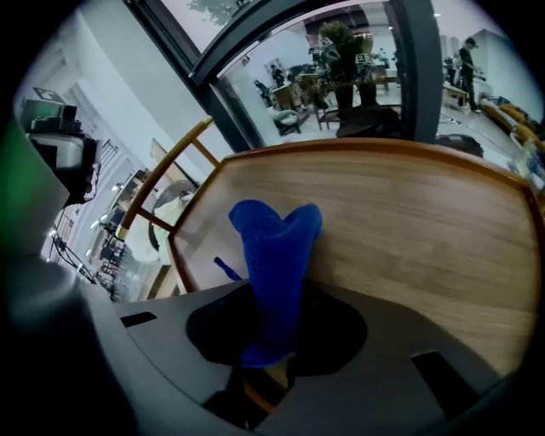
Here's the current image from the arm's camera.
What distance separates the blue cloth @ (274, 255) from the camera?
Roughly 0.076 meters.
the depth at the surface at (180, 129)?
Roughly 0.481 meters.
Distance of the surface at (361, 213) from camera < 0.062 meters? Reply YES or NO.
NO.
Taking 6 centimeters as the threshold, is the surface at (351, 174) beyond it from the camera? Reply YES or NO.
YES.
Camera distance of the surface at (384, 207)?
Roughly 0.101 meters.
